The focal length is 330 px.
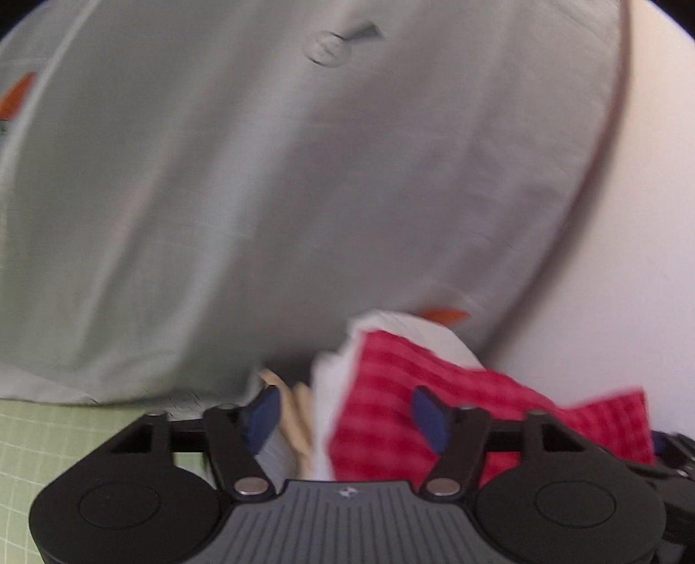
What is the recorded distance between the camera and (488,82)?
18.3 centimetres

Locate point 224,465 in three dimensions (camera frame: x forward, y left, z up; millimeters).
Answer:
(66, 28, -35)

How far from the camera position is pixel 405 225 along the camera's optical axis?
0.852 feet

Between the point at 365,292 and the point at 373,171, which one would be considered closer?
the point at 373,171

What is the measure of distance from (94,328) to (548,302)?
50.5cm

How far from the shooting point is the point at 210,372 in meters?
0.34

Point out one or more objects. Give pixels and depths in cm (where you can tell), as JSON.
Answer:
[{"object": "green striped mat", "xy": [52, 434]}, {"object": "red checked garment", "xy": [391, 391]}, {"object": "grey curtain", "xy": [304, 195], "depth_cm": 23.5}]

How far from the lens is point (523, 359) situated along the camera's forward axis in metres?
0.35

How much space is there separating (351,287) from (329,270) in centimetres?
2.8

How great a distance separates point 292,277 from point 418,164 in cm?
14.4

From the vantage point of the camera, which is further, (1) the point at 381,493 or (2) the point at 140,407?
(2) the point at 140,407

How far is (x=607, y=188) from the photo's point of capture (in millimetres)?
217

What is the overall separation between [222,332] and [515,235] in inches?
12.01

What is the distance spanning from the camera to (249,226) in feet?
0.81

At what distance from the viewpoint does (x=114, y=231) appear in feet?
0.75

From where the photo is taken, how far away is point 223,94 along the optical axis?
0.18 metres

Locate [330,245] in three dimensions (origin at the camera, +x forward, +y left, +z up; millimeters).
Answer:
(265, 14, 56)

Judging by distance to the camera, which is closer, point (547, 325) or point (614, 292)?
point (614, 292)
